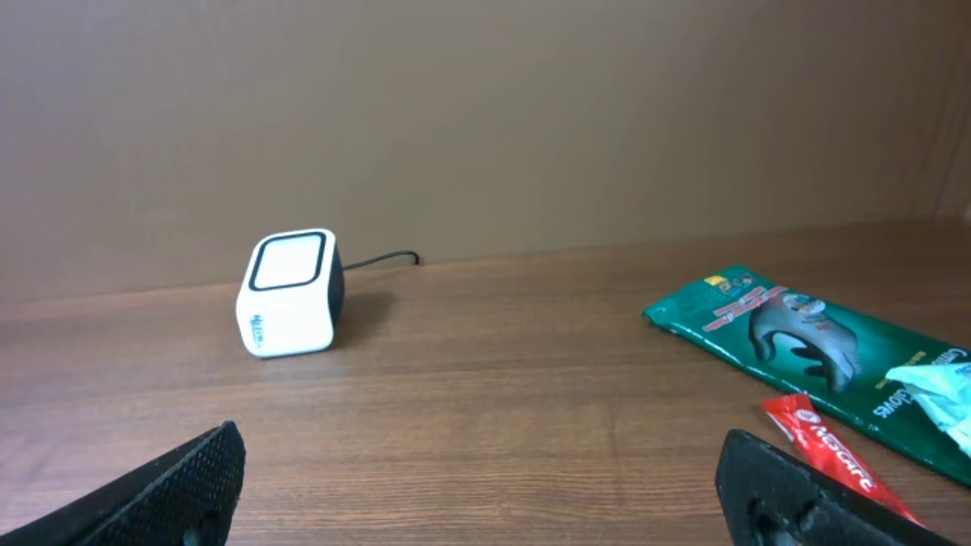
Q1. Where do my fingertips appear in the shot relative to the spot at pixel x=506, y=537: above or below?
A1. Above

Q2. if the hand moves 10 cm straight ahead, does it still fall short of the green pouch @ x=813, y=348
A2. Yep

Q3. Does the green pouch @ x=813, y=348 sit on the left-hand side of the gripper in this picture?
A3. Nope

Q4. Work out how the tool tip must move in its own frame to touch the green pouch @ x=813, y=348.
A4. Right 25.7 cm, down 14.1 cm, forward 25.1 cm

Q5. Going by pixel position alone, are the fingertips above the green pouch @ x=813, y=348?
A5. Nope

